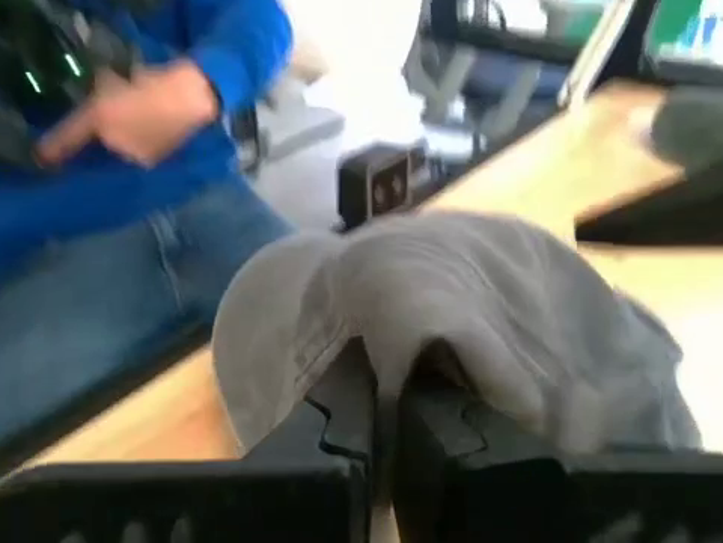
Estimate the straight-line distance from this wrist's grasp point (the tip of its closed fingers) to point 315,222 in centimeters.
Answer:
178.4

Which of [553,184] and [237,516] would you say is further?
[553,184]

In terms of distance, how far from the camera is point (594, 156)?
453 mm

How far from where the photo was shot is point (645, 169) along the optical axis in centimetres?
43.5

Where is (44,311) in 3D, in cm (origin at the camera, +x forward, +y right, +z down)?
(52.1, -35.6, 4.5)

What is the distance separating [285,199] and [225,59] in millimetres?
1472

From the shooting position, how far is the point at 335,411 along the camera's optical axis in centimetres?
7.0

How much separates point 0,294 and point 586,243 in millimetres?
653

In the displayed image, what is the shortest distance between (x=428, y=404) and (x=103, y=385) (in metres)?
0.223

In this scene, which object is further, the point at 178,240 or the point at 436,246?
the point at 178,240

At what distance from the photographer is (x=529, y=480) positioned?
0.138 ft

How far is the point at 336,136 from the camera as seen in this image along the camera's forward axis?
98.51 inches

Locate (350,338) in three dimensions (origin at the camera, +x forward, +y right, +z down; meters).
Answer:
(0.103, -0.003, 0.014)

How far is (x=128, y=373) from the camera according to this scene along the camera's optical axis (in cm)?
24.6

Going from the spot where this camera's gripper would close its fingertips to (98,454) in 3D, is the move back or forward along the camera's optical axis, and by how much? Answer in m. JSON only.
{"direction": "forward", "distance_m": 0.102}

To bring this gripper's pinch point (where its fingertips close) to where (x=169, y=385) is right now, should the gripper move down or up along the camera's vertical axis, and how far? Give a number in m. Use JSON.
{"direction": "down", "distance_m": 0.039}

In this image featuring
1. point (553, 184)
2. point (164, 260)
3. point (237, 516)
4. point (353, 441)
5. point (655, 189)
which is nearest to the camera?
point (237, 516)

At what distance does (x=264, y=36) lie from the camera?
0.607m

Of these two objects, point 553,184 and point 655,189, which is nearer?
point 655,189

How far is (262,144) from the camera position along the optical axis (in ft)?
7.969

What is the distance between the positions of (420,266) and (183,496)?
74 millimetres

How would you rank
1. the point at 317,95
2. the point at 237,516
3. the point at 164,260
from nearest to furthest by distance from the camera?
1. the point at 237,516
2. the point at 164,260
3. the point at 317,95

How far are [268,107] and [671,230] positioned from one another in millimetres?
2892

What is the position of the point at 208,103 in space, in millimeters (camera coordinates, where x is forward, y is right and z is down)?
(529, -170, -187)

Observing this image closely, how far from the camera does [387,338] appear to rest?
0.091 metres

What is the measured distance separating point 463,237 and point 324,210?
185.7 centimetres

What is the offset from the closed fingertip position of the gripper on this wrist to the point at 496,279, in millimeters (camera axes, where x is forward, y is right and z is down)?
(-4, 25, -17)
